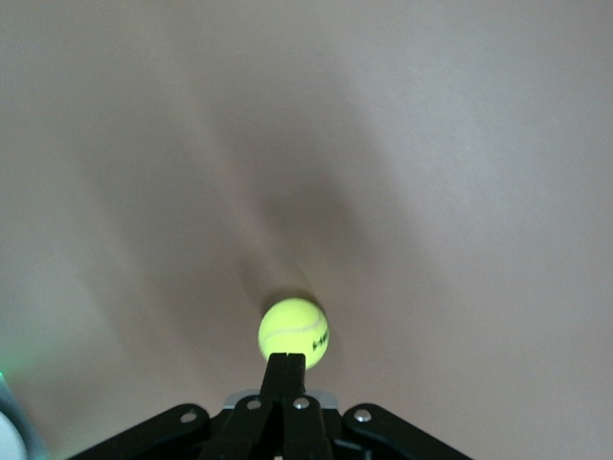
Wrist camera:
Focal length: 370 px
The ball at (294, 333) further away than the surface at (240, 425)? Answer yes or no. yes
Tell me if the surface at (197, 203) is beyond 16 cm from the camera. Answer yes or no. yes
